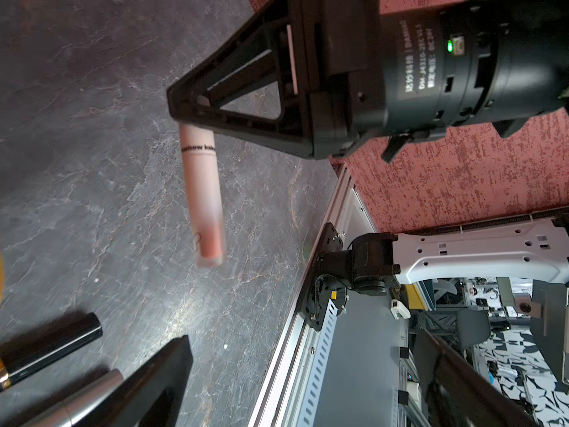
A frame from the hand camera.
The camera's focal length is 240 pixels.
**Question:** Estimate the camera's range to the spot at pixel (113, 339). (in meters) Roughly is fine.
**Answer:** 0.21 meters.

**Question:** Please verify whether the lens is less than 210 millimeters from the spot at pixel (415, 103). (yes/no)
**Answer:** Yes.

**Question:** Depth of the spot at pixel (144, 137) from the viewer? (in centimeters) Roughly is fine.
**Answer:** 26 centimeters.

